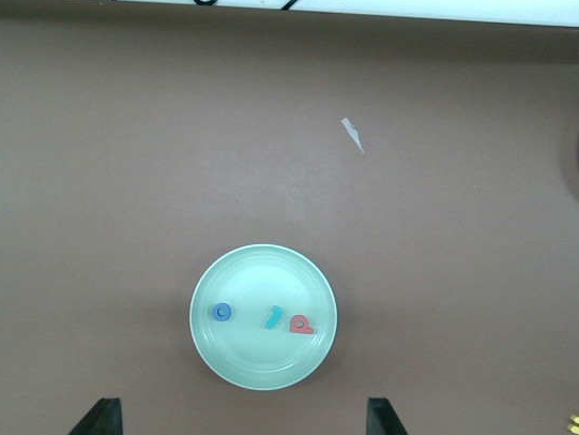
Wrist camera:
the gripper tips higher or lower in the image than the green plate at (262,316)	lower
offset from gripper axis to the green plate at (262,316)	left: 0.3 cm, then down: 6.6 cm
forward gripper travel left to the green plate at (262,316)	40.7 cm
